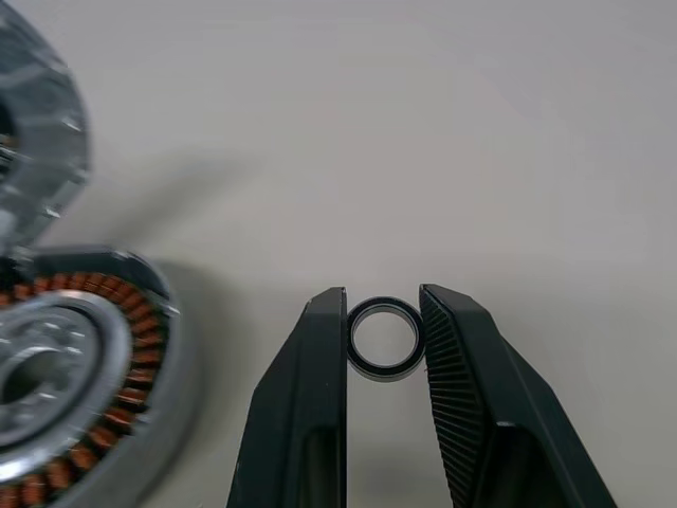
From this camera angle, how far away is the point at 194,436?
12.9cm

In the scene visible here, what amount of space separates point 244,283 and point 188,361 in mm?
38

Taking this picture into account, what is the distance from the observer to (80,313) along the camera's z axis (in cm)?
13.3

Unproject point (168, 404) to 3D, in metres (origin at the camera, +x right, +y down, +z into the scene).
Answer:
(-0.046, 0.042, 0.116)

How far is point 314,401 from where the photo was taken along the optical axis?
6.1 centimetres

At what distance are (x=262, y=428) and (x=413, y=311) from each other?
49mm

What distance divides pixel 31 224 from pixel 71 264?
19 millimetres

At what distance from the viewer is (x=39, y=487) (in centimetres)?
10.4

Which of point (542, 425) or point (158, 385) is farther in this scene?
point (158, 385)

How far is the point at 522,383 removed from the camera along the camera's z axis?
2.52 inches

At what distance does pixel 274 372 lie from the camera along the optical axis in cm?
7.0

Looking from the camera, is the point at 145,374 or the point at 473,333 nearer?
the point at 473,333

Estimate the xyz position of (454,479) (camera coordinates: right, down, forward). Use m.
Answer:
(0.021, 0.040, 0.073)

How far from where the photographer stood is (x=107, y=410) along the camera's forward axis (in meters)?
0.114

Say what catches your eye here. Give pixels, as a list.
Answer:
- small dark ring (383,339)

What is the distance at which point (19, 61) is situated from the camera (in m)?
0.124
